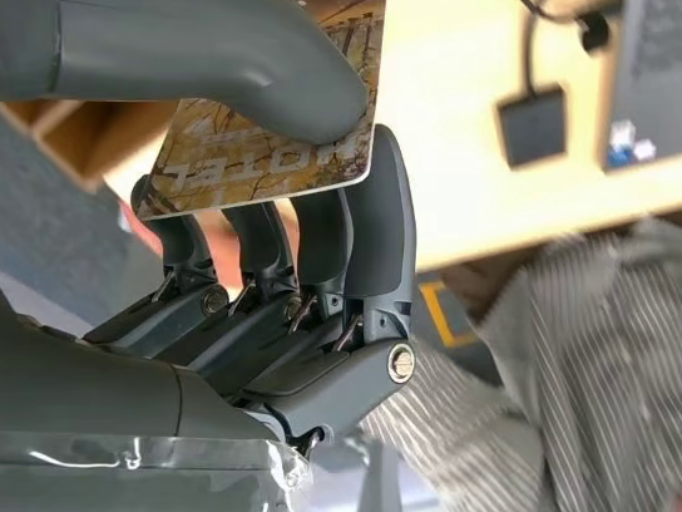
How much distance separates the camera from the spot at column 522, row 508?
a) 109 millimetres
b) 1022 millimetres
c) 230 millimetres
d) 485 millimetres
d
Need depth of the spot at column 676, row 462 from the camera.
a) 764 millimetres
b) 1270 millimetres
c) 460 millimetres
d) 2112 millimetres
c
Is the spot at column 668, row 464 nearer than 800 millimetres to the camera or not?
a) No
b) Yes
b
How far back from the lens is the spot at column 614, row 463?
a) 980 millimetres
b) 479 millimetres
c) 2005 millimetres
b
